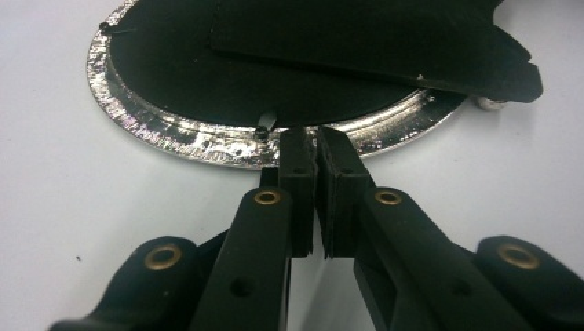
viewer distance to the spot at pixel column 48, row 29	0.158 m
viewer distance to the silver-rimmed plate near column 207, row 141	0.118 m
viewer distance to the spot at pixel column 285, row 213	0.065 m
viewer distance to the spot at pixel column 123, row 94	0.131 m
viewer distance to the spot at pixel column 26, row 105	0.136 m
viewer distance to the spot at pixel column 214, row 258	0.063 m
